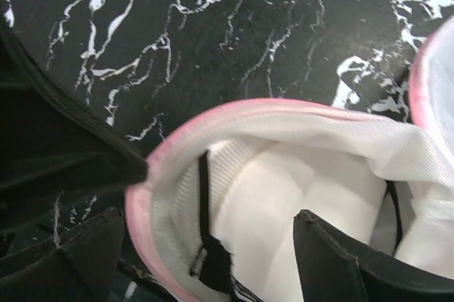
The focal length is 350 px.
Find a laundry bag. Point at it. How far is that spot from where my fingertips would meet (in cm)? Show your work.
Where the fingertips would meet: pixel (205, 217), depth ≈ 14.9 cm
Laundry bag: pixel (267, 158), depth ≈ 22.8 cm
Ahead = object depth - fingertip depth = 22.8 - 14.9 = 7.9 cm
Right of the fingertips ≈ 3.6 cm
Down from the fingertips ≈ -2.9 cm
Straight-line distance = √(ahead² + right² + down²) = √(7.9² + 3.6² + (-2.9)²) = 9.2 cm
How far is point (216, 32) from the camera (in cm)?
27.7
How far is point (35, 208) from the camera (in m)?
0.154
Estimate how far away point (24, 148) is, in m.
0.140
